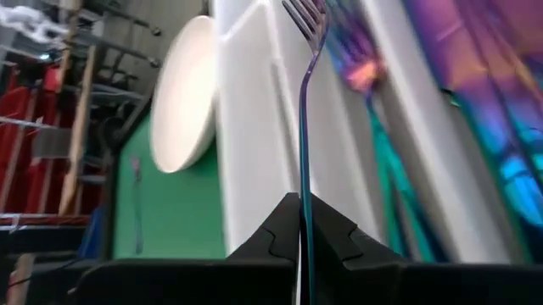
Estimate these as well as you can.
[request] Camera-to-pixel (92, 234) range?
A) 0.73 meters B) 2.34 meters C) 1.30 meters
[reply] B
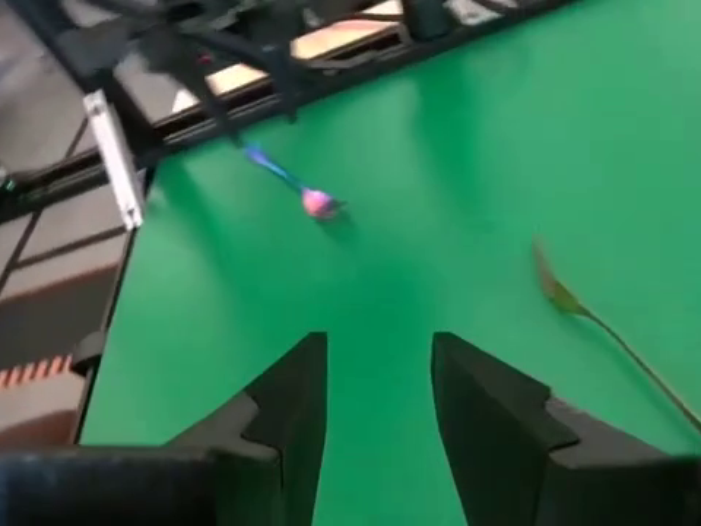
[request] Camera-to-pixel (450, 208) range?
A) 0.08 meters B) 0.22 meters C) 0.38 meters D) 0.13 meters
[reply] C
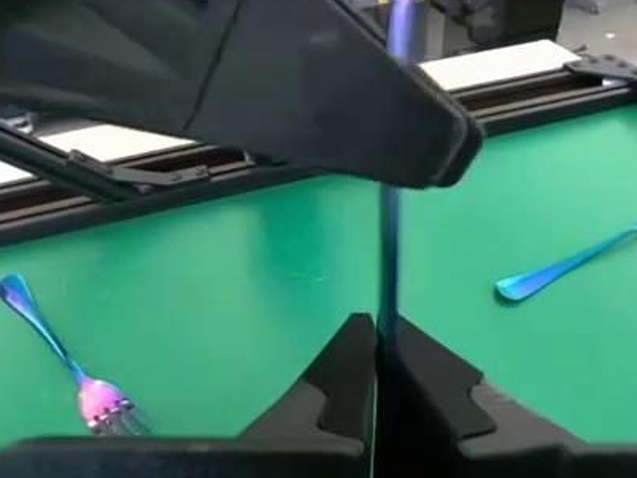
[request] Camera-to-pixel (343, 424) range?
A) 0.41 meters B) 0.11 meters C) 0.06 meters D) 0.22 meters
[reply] C
